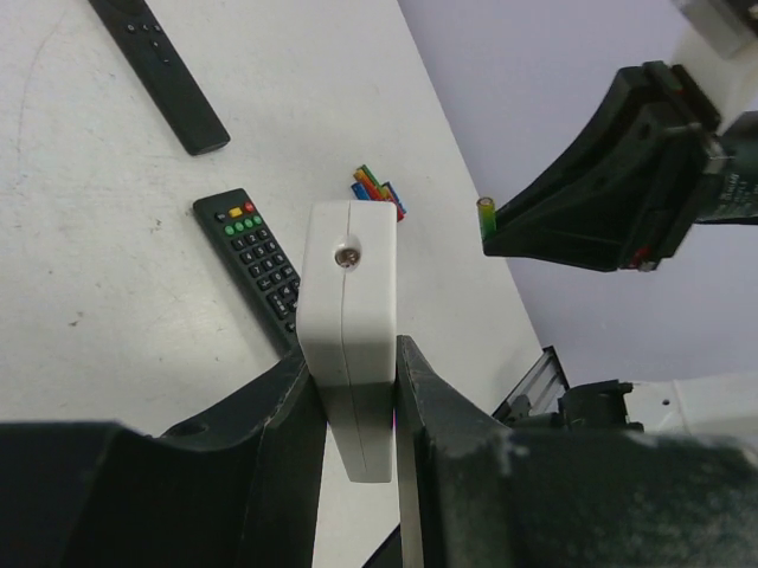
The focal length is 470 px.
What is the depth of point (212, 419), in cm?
8.0
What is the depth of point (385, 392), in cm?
11.2
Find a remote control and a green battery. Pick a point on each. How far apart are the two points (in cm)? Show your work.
Remote control: pixel (230, 218), depth ~ 32.2 cm
Green battery: pixel (486, 206), depth ~ 27.6 cm
Difference in the image plane ~ 16.6 cm
Depth difference = 32.2 - 27.6 = 4.6 cm
Total distance = sqrt(difference in the image plane**2 + depth difference**2) = sqrt(16.6**2 + 4.6**2) = 17.2 cm
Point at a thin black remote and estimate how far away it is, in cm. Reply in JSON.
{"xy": [130, 20], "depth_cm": 31.5}
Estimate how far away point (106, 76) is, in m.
0.298
